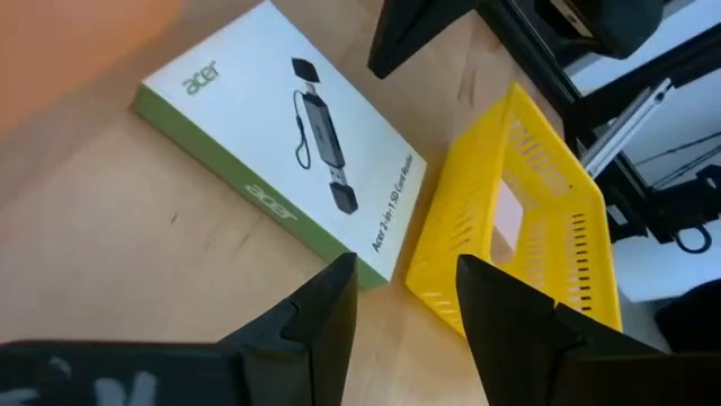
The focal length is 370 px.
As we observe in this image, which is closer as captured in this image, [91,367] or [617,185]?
[91,367]

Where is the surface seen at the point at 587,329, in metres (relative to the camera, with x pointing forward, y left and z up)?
(0.062, -0.038, -0.021)

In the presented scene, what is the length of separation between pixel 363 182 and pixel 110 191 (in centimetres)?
9.4

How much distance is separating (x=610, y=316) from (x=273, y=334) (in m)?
0.204

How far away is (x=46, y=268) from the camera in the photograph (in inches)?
3.83

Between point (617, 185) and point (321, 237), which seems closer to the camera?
point (321, 237)

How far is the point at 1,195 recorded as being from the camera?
0.097 metres

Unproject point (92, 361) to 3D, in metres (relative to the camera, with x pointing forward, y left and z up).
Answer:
(0.036, 0.027, -0.015)

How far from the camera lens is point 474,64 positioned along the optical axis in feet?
1.167

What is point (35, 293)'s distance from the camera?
94 mm

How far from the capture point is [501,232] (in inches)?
8.04

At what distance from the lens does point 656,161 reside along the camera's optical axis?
10.877ft

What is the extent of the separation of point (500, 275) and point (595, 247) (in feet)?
0.600

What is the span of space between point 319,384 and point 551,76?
1.674ft

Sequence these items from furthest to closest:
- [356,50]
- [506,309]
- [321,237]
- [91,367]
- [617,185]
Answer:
1. [617,185]
2. [356,50]
3. [321,237]
4. [506,309]
5. [91,367]

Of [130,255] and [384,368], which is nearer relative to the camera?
[130,255]

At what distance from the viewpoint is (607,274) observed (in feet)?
0.696

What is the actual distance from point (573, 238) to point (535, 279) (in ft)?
0.126

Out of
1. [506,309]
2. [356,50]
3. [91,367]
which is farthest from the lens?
[356,50]

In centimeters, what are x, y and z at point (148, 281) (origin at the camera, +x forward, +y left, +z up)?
(11.1, 6.6, -2.3)

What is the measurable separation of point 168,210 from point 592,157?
46.0 cm

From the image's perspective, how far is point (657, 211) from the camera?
0.559 meters

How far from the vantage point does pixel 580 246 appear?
238mm
